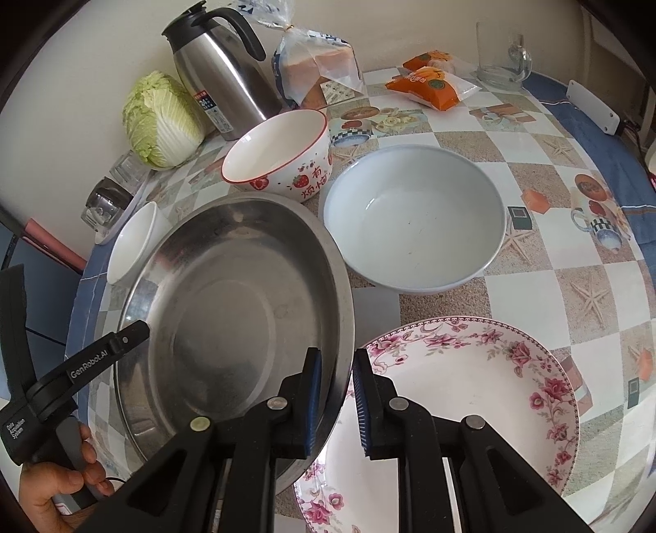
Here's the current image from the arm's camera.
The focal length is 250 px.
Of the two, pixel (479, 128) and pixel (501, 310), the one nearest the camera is pixel (501, 310).
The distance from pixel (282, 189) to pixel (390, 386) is eighteen centimetres.
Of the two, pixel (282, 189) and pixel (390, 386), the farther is pixel (282, 189).
